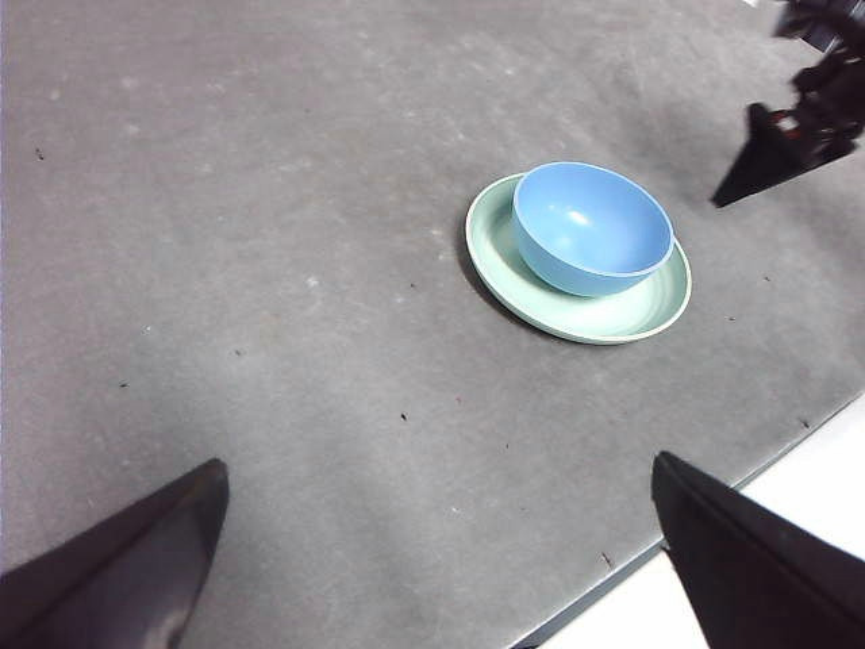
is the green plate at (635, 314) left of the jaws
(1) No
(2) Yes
1
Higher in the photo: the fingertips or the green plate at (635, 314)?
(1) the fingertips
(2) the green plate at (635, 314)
2
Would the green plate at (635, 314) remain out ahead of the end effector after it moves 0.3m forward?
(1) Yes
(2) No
1
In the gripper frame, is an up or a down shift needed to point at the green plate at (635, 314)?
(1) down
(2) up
1
